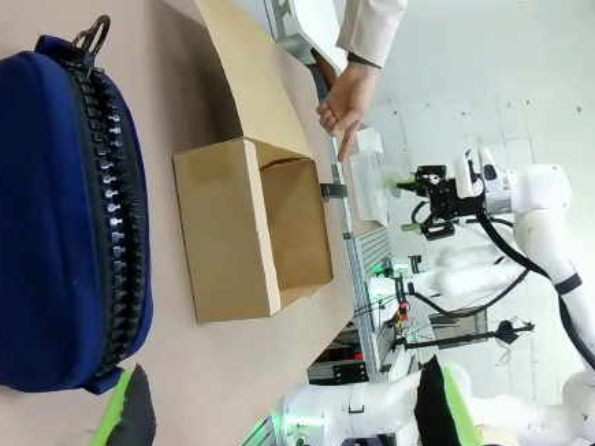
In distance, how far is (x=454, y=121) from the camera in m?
3.341

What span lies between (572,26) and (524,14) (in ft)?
1.198

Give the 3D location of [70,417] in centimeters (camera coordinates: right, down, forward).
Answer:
(-16.4, 14.4, 31.7)

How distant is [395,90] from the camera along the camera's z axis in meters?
3.439

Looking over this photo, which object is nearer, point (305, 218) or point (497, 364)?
point (305, 218)

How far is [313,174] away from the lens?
2.316 ft

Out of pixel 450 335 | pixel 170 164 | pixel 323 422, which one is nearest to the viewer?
pixel 170 164

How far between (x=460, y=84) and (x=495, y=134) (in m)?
0.432

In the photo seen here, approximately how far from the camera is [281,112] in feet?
2.060

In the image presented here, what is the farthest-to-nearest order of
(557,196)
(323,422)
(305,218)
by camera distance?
(323,422) → (557,196) → (305,218)

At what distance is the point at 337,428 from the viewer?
96.9cm

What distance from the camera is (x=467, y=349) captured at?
11.400 ft

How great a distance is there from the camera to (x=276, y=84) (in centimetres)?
66.7

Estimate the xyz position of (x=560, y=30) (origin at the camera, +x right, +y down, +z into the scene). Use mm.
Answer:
(1879, -1343, 2989)

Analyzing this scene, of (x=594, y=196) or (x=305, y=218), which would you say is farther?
(x=594, y=196)

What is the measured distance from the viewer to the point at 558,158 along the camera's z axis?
3141 mm

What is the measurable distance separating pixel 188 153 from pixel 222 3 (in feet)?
0.668

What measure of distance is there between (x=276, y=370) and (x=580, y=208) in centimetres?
320.6

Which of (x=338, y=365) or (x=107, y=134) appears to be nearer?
(x=107, y=134)

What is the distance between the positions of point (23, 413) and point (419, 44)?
352.8 cm

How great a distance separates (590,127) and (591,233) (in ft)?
2.422

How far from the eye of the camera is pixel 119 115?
0.929ft

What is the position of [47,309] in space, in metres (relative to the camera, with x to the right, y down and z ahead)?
(-0.134, 0.047, 0.241)
